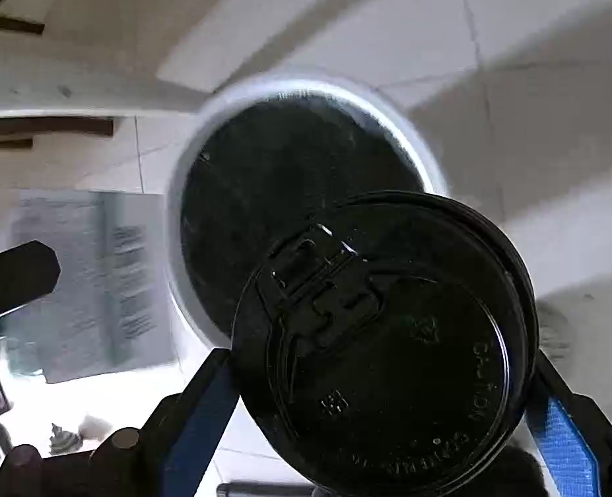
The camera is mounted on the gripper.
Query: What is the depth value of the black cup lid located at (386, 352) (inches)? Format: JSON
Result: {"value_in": 3.8}
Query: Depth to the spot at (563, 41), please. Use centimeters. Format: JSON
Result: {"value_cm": 39.1}
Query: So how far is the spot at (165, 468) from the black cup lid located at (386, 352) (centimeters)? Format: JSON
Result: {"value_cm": 5.9}
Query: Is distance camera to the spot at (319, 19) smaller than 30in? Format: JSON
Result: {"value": true}
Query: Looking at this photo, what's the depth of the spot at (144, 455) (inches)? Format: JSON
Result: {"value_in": 2.9}
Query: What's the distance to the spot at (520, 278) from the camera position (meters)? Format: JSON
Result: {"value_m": 0.092}
